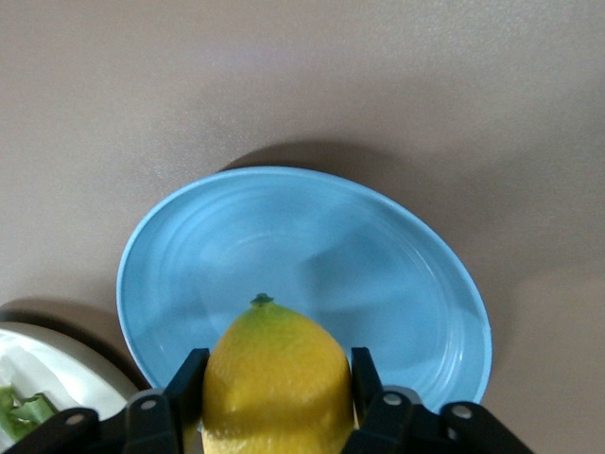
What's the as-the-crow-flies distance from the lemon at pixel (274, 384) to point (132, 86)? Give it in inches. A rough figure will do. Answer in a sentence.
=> My estimate is 6 inches.
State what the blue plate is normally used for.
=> Serving or holding food
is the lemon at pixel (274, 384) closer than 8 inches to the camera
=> yes
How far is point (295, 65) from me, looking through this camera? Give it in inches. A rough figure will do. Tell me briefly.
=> Maybe 7 inches.
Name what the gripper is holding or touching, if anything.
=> A yellow lemon
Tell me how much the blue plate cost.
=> The photo can't show what the plate cost.
